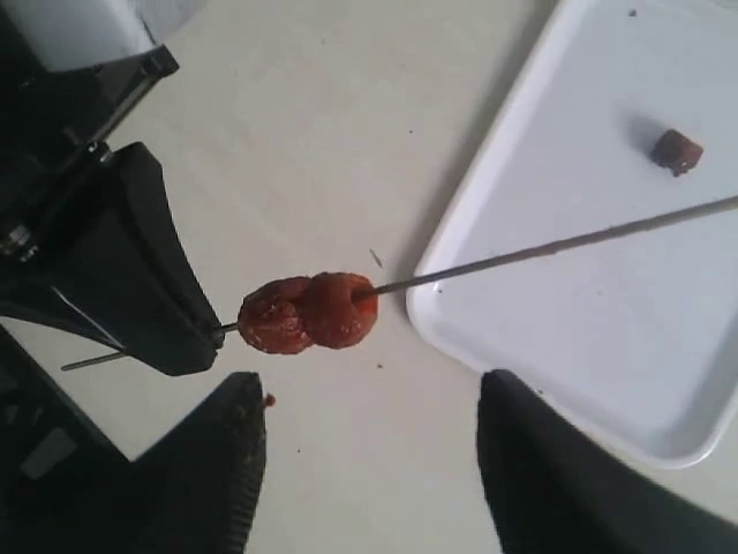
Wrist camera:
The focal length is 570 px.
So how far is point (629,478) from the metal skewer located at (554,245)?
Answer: 29.4 centimeters
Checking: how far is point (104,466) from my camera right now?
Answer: 39.8 centimeters
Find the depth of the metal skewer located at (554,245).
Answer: 35.8 centimeters
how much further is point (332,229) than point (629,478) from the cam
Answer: 30.8 centimeters
